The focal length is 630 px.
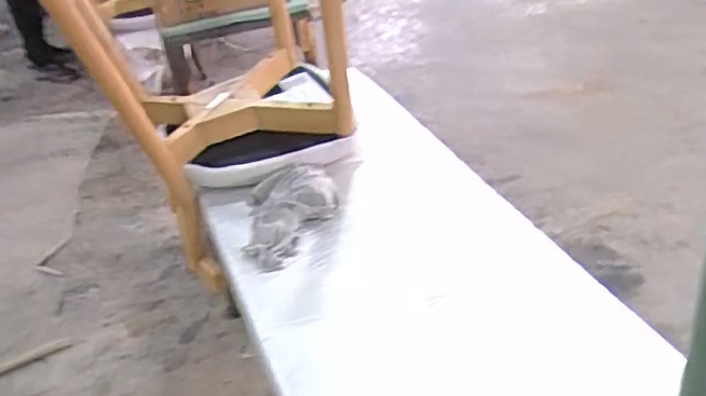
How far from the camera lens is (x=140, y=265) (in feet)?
7.178

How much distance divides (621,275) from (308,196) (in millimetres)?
1143

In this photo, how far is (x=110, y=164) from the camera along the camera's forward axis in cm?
272.2

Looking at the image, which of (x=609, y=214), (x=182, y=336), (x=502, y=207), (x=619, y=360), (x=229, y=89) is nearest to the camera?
(x=619, y=360)

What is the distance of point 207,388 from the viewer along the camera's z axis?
1.739m

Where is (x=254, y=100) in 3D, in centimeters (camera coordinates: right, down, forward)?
(-20.2, -19.9, 129.5)

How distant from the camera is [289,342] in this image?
94.4 cm

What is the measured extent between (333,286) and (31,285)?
1.547 m

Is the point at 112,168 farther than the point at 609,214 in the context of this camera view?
Yes

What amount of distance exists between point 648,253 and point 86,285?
1.792m

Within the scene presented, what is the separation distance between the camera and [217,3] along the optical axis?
153.5 centimetres

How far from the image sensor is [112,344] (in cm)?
191.9

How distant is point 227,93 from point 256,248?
39.8cm

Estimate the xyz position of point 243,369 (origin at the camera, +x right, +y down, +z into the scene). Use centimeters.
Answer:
(-30.2, 47.3, 174.7)

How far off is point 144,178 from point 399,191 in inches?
60.63

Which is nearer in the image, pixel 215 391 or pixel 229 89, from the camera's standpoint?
pixel 229 89

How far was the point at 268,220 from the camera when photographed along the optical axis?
43.97 inches

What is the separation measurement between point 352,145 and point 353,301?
1.281 ft

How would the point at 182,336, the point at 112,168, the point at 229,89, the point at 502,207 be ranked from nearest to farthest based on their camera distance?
the point at 502,207
the point at 229,89
the point at 182,336
the point at 112,168

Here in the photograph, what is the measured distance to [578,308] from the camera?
37.13 inches

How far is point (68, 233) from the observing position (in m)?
2.404

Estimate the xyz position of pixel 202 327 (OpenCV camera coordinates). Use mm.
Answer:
(-449, 386, 1889)

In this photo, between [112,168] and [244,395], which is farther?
[112,168]
